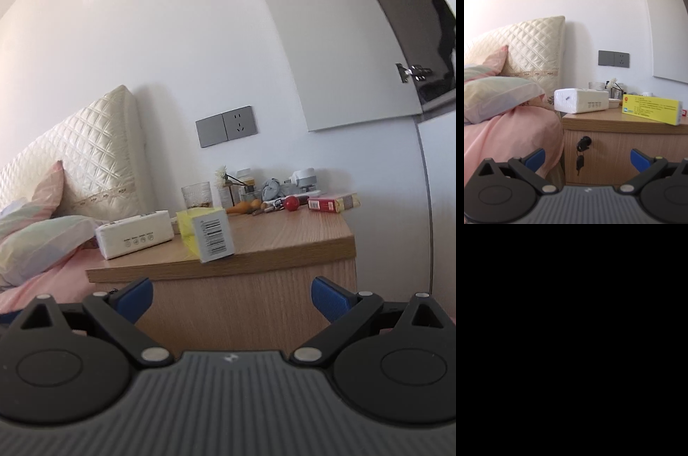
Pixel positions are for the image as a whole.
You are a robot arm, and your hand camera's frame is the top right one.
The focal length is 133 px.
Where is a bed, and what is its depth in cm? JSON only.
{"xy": [501, 128], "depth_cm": 23.2}
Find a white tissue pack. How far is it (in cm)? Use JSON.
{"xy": [580, 101], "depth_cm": 30.5}
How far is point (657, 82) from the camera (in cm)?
68.6
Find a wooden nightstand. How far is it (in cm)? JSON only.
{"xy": [635, 123], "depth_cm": 26.3}
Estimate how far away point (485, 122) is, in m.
0.230
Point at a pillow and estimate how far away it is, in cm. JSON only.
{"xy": [492, 98], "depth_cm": 26.3}
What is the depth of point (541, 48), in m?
0.532
